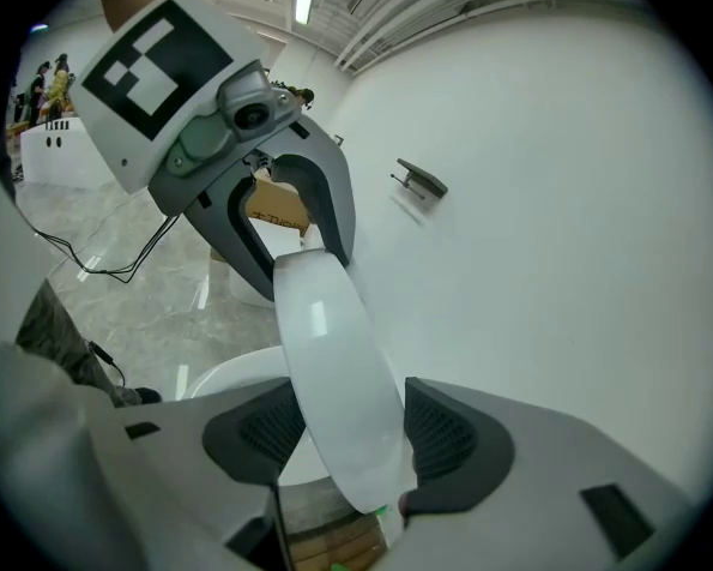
Prompt: Looking at this photo, what's the depth of the spot at pixel (430, 245)?
A) 65.9 centimeters B) 119.1 centimeters C) 36.5 centimeters
Response: A) 65.9 centimeters

Prompt: What depth would a depth sensor at the camera report for the spot at pixel (489, 216)?
A) 48.9 centimeters B) 160.7 centimeters C) 88.7 centimeters D) 291.1 centimeters
Response: A) 48.9 centimeters

Prompt: Does the gap between the lens and the spot at pixel (379, 140) exceed 200 centimeters?
A) No B) Yes
Response: A) No

Prompt: Can you measure the spot at pixel (430, 245) to the spot at pixel (489, 216)?
A) 11.0 centimeters B) 23.2 centimeters C) 2.4 centimeters D) 5.2 centimeters
Response: B) 23.2 centimeters

Prompt: Who is nearer to the camera, the spot at pixel (423, 313) or the spot at pixel (402, 125)?
A) the spot at pixel (402, 125) B) the spot at pixel (423, 313)
Response: B) the spot at pixel (423, 313)

Prompt: Estimate the distance from the camera to the spot at pixel (334, 265).
A) 3.1 centimeters B) 6.2 centimeters C) 1.5 centimeters D) 12.6 centimeters
Response: D) 12.6 centimeters

Prompt: What's the 3D distance the spot at pixel (334, 265) to the spot at pixel (379, 140)?
A) 235.8 centimeters B) 95.5 centimeters C) 150.1 centimeters D) 370.4 centimeters
Response: C) 150.1 centimeters

Prompt: How far is the spot at pixel (423, 313) from the spot at pixel (459, 208)?
A) 21.5 centimeters B) 11.4 centimeters C) 40.6 centimeters
Response: C) 40.6 centimeters

